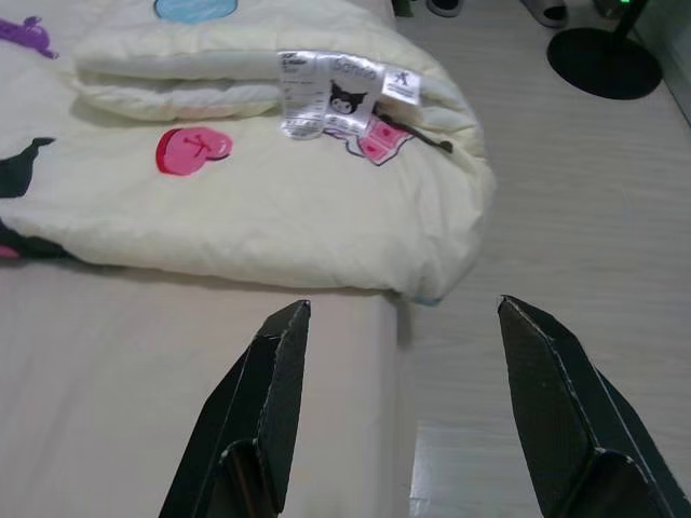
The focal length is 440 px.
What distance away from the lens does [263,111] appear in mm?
475

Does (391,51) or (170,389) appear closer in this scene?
(170,389)

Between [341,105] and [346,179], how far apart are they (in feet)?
0.290

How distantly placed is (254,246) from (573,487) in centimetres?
36.5

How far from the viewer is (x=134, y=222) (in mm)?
413

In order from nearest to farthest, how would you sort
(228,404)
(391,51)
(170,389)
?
(228,404), (170,389), (391,51)

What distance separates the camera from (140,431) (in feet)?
1.190

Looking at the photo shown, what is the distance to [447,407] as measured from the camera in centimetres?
77.6

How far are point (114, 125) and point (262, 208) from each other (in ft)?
0.640

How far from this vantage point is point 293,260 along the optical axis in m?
0.417

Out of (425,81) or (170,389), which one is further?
(425,81)

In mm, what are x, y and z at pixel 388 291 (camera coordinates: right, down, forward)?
(40, 35, 455)

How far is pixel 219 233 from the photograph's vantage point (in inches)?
16.07

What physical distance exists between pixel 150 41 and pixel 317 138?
19.2 cm

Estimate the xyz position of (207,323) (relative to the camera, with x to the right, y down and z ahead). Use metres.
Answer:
(-0.132, 0.061, 0.410)

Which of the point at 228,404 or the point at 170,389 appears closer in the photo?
the point at 228,404

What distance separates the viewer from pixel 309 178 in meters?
0.437

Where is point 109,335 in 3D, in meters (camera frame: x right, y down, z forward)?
(-0.220, 0.071, 0.402)

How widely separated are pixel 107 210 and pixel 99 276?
0.067 m

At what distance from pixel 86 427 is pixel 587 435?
1.329 feet

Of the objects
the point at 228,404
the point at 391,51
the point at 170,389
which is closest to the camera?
the point at 228,404

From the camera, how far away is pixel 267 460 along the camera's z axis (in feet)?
0.243

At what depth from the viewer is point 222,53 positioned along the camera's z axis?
44.1 cm
